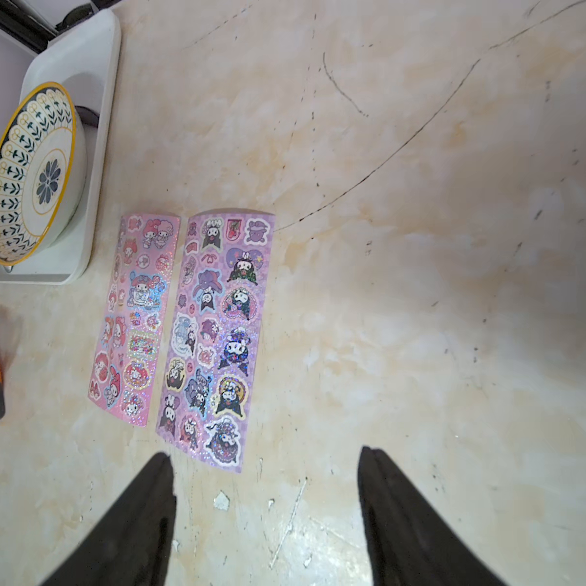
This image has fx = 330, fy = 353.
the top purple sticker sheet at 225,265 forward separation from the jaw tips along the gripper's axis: 16.8 cm.
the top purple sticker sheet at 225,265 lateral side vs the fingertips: Left.
